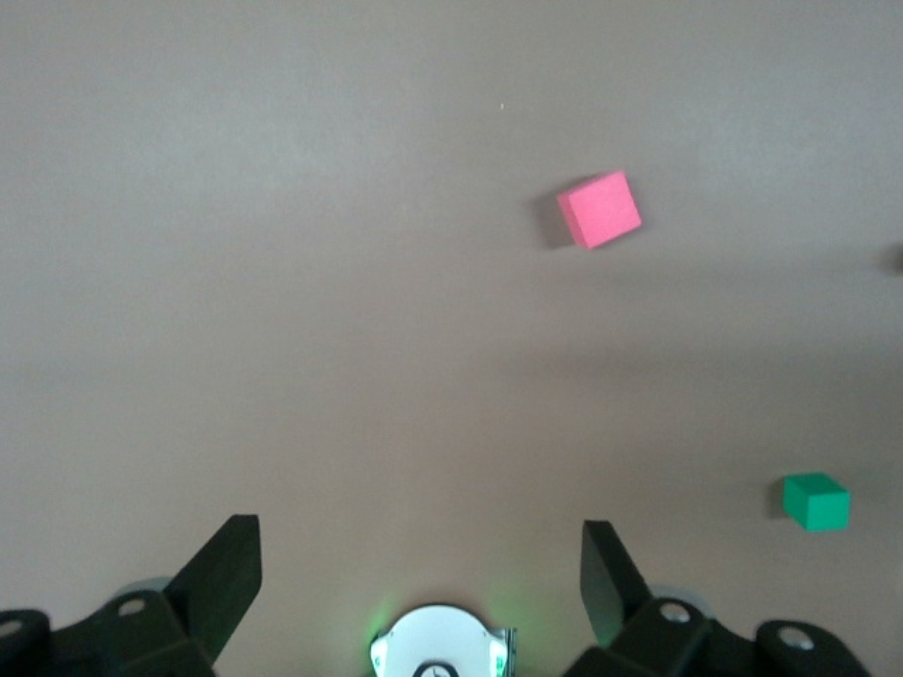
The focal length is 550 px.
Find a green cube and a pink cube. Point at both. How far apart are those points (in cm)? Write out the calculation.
Green cube: at (816, 501), depth ≈ 65.8 cm
Pink cube: at (600, 210), depth ≈ 55.4 cm
Offset in the image plane ≈ 43.7 cm
Depth offset = 65.8 - 55.4 = 10.4 cm
Total distance = sqrt(offset in the image plane^2 + depth offset^2) = sqrt(43.7^2 + 10.4^2) = 44.9 cm
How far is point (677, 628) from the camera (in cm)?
10.0
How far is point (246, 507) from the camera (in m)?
0.701
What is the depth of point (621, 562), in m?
0.126
